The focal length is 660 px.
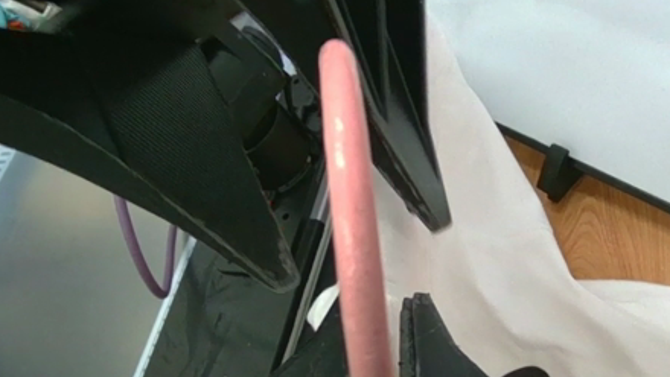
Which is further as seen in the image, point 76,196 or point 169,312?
point 76,196

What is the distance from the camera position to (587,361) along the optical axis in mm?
299

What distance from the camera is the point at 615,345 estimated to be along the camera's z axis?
298 millimetres

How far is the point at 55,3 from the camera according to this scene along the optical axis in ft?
0.498

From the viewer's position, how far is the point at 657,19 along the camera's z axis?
0.364 metres

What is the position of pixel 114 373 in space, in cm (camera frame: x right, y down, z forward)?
(-17.7, 15.1, 54.3)

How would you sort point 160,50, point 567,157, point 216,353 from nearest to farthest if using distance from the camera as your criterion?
point 160,50, point 567,157, point 216,353

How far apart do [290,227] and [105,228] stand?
8.82 inches

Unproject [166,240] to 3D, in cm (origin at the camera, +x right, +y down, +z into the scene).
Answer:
(-14.7, 4.7, 59.7)

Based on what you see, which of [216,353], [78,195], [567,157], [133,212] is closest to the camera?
[567,157]

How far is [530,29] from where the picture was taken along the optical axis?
0.426 meters

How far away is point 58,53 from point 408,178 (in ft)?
0.277

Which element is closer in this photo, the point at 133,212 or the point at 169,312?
the point at 169,312

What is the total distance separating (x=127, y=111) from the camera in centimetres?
16.7

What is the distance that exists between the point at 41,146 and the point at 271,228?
0.068 metres

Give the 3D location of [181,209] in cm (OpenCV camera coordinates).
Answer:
(-3.8, 0.5, 17.2)

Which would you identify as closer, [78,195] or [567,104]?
[567,104]

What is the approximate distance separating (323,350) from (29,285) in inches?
25.20

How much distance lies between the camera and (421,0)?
17.8cm

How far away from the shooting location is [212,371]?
1.621 ft

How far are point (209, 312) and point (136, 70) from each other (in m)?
0.378

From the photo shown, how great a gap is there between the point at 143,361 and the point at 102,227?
0.576 feet

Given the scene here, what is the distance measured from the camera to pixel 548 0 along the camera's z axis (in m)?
0.415
